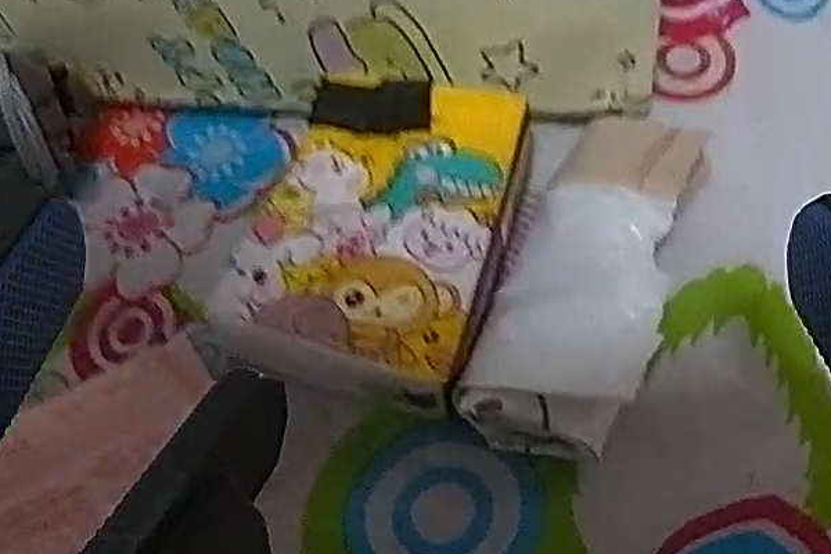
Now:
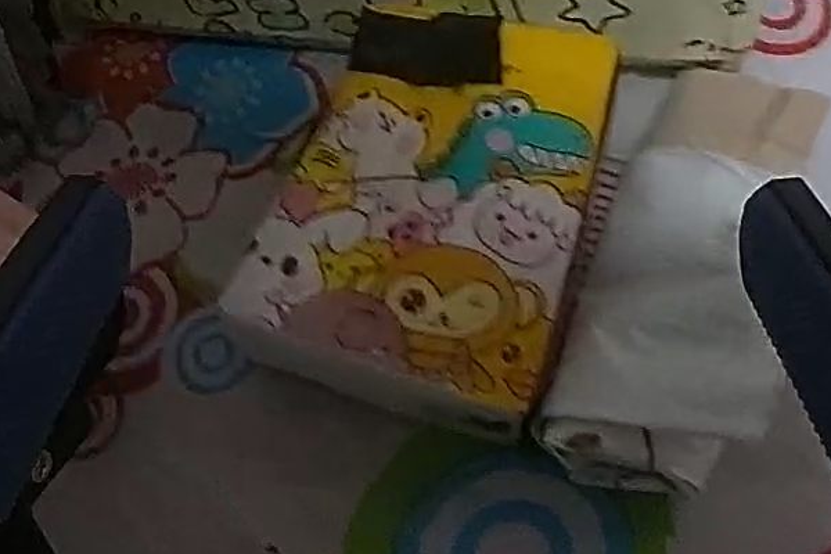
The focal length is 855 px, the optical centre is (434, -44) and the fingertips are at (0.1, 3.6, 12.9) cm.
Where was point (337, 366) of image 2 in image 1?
[296, 354]
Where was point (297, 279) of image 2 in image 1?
[265, 286]
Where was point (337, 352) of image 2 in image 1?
[295, 340]
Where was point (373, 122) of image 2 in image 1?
[327, 166]
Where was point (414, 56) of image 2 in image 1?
[361, 114]
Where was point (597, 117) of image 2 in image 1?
[508, 155]
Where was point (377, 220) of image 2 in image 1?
[329, 240]
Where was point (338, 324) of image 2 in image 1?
[296, 318]
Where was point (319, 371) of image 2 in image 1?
[286, 365]
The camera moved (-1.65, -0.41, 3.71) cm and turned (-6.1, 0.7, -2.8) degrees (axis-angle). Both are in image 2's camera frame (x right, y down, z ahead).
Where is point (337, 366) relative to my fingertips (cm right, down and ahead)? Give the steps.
In image 1: (296, 354)
Lens distortion: large, but it has little effect on this depth
Without the rotation = (296, 354) rotated by (6.1, -0.7, 2.8) degrees = (275, 242)
Parallax in y = 242 - 366 = -124 px
Pixels from centre = 242 - (-44) = 286 px
Depth = (focal length * move down - pixels from centre * move ahead) / parallax = (855 * (-0.41) - 286 * 3.71) / (-124) = (-350.55 - 1061.06) / (-124) = -1411.61 / (-124) = 11.4 cm
Right of the camera ~ -1.4 cm
Down from the camera ~ 6.0 cm
Offset = (right, down, depth) - fingertips = (-1.4, 6.0, 11.4) - (0.1, 3.6, 12.9) = (-1.5, 2.4, -1.5) cm
Between the fingers? no
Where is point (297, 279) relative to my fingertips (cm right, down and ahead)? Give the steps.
In image 1: (265, 286)
Lens distortion: too large to triangulate
Depth by eye ~ 12.4 cm
Right of the camera ~ -2.1 cm
Down from the camera ~ 5.0 cm
Offset = (right, down, depth) - fingertips = (-2.1, 5.0, 12.4) - (0.1, 3.6, 12.9) = (-2.2, 1.4, -0.5) cm
Between the fingers? maybe
